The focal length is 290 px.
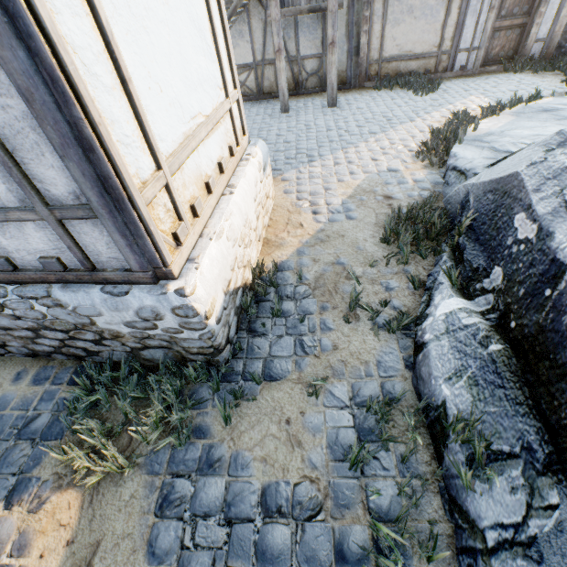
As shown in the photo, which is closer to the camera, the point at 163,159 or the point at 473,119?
the point at 163,159

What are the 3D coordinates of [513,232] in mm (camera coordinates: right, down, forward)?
(2136, -478, 2723)

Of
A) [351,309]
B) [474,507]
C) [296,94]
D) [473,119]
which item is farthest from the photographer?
[296,94]

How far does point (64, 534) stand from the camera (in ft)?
6.86

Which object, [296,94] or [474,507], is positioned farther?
[296,94]

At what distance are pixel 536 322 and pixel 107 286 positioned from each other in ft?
11.1

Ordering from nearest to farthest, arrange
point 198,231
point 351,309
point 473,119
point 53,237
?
point 53,237 < point 198,231 < point 351,309 < point 473,119

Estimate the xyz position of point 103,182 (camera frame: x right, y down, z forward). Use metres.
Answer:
(-1.10, -0.62, 1.78)

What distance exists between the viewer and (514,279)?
259 cm

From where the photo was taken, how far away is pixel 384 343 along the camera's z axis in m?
2.87

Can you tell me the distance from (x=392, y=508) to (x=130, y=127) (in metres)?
3.04

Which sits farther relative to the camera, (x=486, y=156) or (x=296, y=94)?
(x=296, y=94)

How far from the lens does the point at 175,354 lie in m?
2.80

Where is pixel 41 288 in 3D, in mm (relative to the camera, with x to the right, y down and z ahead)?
(-2047, 38, 2477)

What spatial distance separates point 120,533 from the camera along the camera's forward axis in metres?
2.06

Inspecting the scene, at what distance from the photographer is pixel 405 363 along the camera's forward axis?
2.70 meters

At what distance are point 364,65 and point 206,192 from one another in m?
9.35

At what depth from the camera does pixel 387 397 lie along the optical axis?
7.88ft

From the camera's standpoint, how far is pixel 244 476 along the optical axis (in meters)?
2.21

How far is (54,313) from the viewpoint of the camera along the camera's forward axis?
2531 millimetres

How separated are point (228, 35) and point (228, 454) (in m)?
4.49

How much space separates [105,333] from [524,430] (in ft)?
11.1

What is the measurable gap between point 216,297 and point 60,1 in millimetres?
1947
